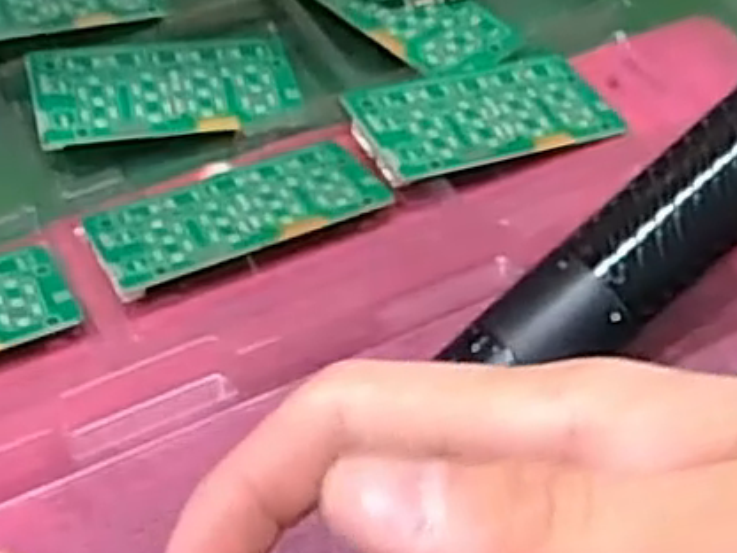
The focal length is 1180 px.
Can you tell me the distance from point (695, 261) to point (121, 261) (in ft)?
0.563

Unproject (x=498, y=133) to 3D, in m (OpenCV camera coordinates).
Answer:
(0.045, -0.049, 0.410)

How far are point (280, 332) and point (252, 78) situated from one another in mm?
118

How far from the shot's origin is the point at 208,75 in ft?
1.423

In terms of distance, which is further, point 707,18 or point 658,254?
point 707,18

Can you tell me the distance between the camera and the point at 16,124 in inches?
16.51

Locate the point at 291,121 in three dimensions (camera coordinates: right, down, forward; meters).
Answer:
(-0.028, -0.056, 0.429)

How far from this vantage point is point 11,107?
1.379ft

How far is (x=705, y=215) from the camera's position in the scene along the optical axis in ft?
1.074

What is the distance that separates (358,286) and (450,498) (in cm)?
22.7

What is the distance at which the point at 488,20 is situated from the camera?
1.510 ft

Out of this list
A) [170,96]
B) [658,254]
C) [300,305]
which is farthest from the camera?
[170,96]

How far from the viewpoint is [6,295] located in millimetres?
365

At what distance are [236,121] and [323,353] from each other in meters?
0.102

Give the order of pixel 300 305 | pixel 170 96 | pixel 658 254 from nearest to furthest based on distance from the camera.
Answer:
1. pixel 658 254
2. pixel 300 305
3. pixel 170 96

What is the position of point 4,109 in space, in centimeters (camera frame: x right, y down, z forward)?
(-13.0, -6.0, 41.9)

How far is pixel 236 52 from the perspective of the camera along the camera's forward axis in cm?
44.6

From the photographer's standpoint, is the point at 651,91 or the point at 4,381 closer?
the point at 4,381

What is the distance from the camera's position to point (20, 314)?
0.356 m

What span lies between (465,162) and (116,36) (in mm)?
145

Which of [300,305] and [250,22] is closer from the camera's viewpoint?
[300,305]

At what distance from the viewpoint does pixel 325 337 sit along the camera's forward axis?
36.6 cm

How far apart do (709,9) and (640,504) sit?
0.363m
